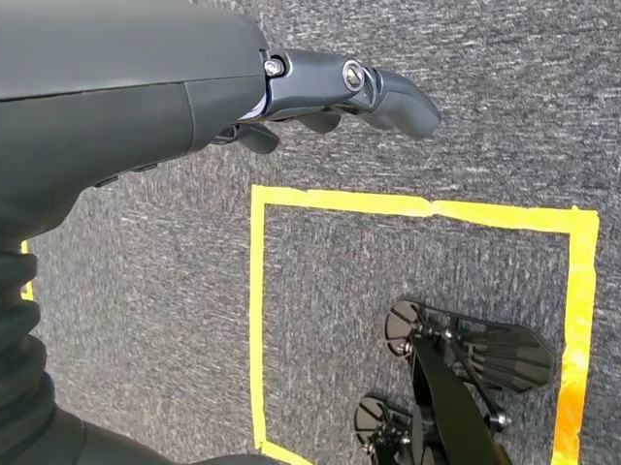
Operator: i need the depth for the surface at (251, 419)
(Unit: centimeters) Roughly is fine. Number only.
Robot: 53
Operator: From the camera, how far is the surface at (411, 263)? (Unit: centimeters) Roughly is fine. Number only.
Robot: 42
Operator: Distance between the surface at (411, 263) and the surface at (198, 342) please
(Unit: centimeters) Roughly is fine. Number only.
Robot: 32
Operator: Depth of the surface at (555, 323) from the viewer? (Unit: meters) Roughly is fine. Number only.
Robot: 0.36
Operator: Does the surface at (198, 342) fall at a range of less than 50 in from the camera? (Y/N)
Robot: Y.
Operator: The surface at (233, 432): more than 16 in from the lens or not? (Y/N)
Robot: Y.
